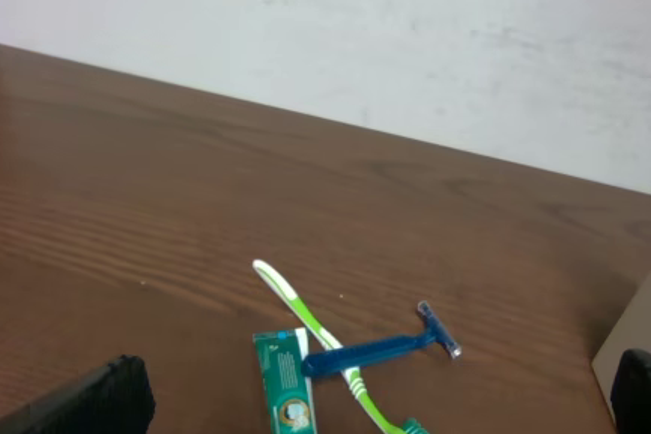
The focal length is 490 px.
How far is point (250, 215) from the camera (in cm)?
41.9
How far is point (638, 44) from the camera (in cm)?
52.6
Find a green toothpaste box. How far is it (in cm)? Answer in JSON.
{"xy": [281, 346], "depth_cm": 29.3}
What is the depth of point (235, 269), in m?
0.359
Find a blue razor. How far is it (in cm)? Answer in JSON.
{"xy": [328, 362], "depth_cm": 28.5}
